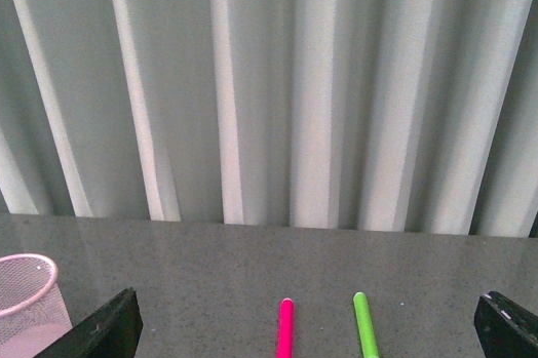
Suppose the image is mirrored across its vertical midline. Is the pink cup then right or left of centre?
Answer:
right
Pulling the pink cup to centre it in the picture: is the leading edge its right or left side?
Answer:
right
